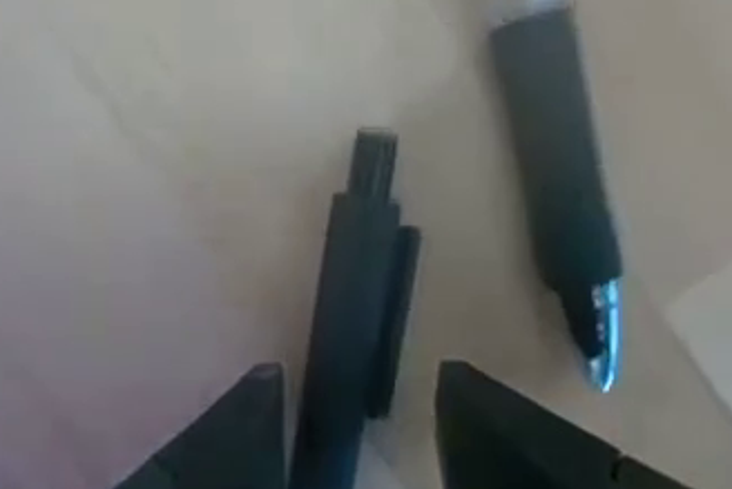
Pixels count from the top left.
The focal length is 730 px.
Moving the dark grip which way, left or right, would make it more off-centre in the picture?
Right

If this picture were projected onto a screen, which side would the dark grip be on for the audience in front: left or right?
Right

